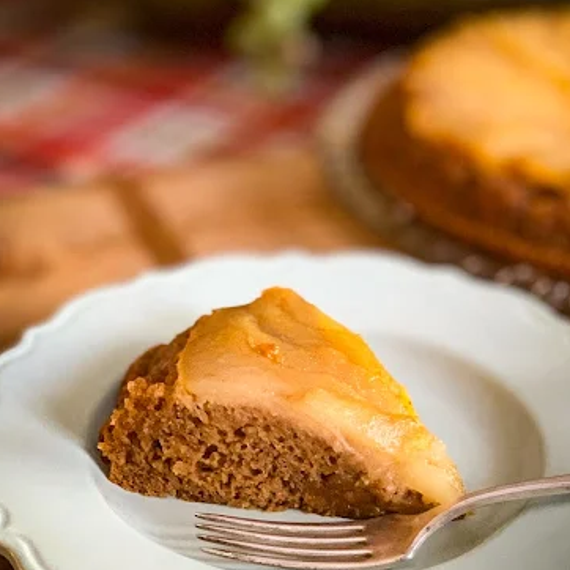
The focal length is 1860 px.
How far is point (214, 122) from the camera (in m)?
0.93
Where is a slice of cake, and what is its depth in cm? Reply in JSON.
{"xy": [273, 418], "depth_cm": 51.3}
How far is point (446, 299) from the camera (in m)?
0.61
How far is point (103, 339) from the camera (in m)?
0.57
